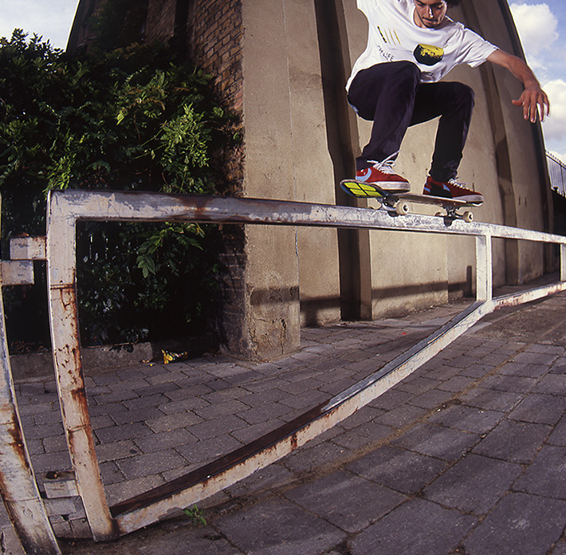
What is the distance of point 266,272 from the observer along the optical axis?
13.9 feet

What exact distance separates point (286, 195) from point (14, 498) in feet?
11.4

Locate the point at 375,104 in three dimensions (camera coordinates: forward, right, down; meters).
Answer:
(5.27, 1.16, -2.17)

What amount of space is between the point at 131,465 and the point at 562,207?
13467 mm

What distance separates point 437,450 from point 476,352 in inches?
75.8

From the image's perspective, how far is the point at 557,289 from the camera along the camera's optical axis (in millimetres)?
3836

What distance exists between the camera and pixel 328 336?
16.0 ft

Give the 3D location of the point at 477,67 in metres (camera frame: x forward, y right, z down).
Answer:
(7.67, 3.56, -3.86)

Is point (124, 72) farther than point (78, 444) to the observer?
Yes

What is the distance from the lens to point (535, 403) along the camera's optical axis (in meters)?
2.57

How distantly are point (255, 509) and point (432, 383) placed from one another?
5.83 feet

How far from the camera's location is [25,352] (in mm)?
3826

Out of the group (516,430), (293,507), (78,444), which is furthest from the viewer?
(516,430)

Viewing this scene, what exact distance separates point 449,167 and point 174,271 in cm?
419

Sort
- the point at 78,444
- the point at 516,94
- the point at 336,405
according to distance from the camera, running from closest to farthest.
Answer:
the point at 78,444, the point at 336,405, the point at 516,94

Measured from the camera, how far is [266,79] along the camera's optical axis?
427 cm

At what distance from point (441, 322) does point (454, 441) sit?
3.45 meters

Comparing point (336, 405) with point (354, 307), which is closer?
point (336, 405)

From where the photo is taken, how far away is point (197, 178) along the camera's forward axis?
13.5ft

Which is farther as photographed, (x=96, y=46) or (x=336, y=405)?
(x=96, y=46)

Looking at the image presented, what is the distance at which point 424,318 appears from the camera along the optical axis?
5.82 m

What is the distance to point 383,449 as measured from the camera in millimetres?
2189

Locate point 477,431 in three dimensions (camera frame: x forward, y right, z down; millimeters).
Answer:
(2275, 1002, 792)
